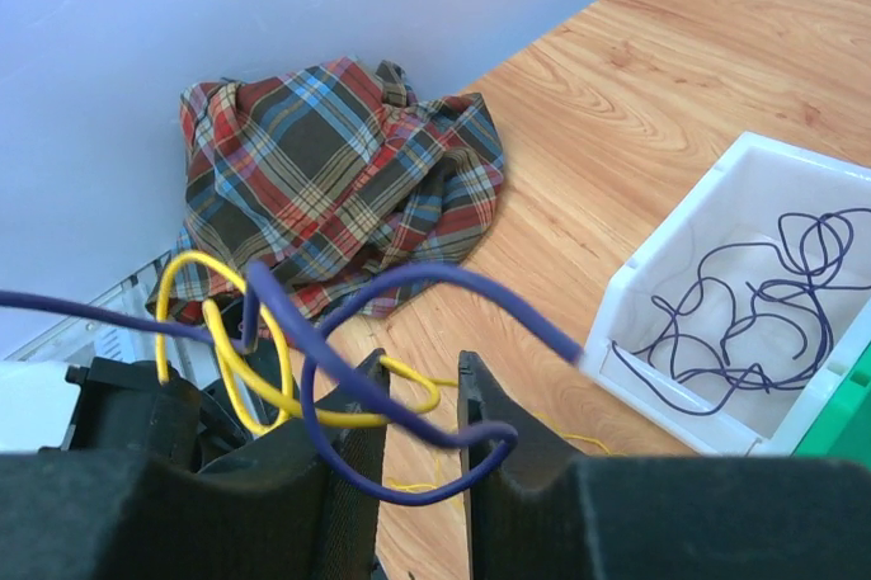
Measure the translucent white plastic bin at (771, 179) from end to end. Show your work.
True size ≈ 18.5 cm
Edge pixels: (659, 424), (847, 162)
Size in pixels = sqrt((847 - 659)^2 + (424 - 162)^2) = 322 px
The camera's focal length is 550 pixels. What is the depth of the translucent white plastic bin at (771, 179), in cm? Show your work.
Distance from the camera = focal length * true size / size in pixels = 550 * 18.5 / 322 = 31.6 cm
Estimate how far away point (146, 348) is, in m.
0.520
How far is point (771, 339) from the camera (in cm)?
34.0
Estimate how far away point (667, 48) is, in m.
0.534
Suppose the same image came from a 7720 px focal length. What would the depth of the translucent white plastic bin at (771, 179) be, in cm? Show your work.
Distance from the camera = focal length * true size / size in pixels = 7720 * 18.5 / 322 = 443.5 cm
